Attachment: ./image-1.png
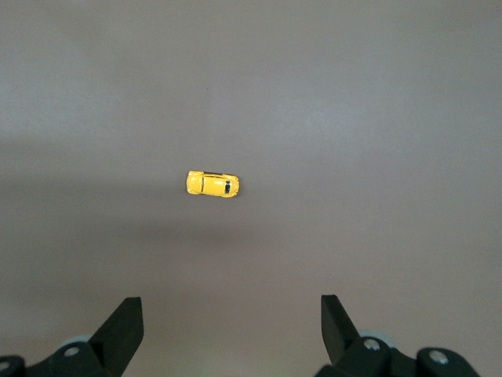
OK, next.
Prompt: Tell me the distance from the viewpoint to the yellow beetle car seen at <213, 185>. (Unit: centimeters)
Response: 56.6

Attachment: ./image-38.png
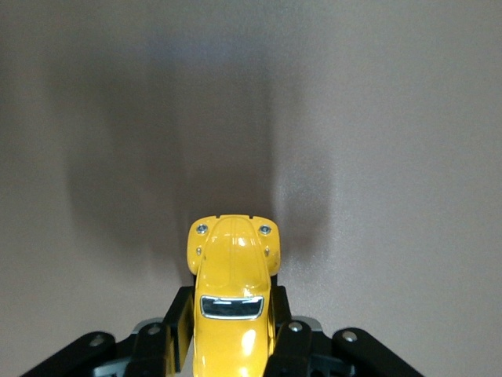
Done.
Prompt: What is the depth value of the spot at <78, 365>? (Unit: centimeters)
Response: 9.5

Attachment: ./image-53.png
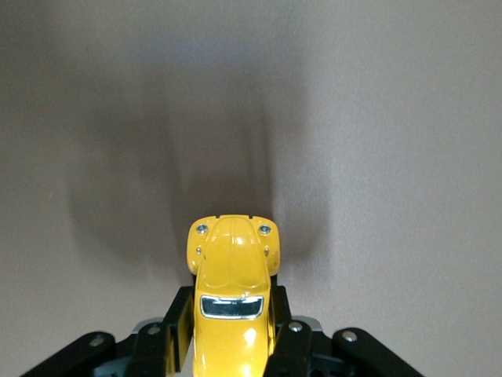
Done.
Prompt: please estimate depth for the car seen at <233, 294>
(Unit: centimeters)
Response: 13.5

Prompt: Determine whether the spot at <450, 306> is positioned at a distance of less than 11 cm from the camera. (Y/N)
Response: N

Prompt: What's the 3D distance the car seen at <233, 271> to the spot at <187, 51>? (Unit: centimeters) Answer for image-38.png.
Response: 10.9

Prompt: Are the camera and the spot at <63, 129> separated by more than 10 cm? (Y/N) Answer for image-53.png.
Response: Y

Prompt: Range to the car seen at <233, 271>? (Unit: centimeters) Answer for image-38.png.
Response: 13.7

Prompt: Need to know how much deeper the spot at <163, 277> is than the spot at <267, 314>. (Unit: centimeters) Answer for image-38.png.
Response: 3.4

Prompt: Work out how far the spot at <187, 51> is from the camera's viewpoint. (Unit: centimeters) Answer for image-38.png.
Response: 14.9

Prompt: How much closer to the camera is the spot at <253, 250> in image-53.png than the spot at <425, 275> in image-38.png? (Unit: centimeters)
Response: 2.6

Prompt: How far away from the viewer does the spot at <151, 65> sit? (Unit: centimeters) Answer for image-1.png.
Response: 58.2

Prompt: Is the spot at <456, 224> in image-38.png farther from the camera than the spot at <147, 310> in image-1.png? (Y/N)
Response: N

